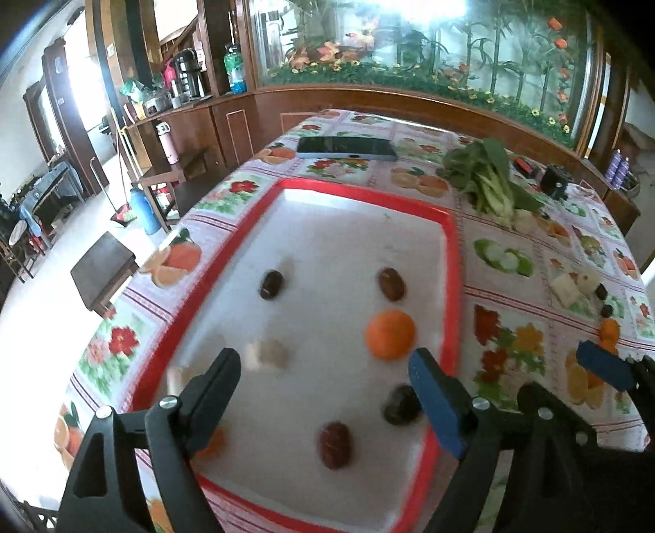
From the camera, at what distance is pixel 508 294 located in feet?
0.677

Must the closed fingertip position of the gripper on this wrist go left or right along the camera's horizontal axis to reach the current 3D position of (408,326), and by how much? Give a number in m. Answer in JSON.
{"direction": "right", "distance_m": 0.059}

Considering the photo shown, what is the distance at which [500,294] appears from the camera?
0.679 feet

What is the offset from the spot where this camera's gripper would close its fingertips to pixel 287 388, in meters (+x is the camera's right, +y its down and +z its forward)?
(-0.025, 0.040, 0.037)

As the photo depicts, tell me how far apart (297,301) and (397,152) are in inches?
13.07

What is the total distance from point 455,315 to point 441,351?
1.10 inches

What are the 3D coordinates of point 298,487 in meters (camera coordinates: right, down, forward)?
(-0.016, 0.134, 0.124)

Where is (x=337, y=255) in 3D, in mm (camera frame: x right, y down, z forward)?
(13, -26, 240)

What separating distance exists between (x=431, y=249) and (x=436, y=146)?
0.304 m

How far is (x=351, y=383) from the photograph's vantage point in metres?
0.168

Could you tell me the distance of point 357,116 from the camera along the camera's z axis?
0.492 metres

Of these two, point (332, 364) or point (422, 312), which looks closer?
point (332, 364)

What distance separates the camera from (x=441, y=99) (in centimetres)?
82.5

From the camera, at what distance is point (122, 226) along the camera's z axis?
155.2 centimetres

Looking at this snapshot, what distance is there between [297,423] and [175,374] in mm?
93

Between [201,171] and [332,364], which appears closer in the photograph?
[332,364]

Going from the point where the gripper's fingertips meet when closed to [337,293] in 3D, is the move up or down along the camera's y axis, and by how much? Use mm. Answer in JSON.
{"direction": "up", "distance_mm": 25}

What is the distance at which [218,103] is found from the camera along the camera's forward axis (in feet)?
3.227

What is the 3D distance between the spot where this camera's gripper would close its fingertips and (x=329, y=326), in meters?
0.066

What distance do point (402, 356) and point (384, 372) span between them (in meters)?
0.018

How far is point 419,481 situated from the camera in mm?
107

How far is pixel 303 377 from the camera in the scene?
0.564 feet

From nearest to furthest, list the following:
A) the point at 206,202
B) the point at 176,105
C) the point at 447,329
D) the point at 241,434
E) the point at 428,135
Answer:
the point at 241,434
the point at 447,329
the point at 206,202
the point at 428,135
the point at 176,105

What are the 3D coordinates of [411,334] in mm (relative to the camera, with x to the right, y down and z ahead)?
(61, 36, 165)

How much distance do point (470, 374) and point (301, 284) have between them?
0.164 m

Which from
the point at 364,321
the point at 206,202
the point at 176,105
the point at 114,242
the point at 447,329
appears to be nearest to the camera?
the point at 447,329

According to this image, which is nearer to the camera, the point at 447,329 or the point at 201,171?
the point at 447,329
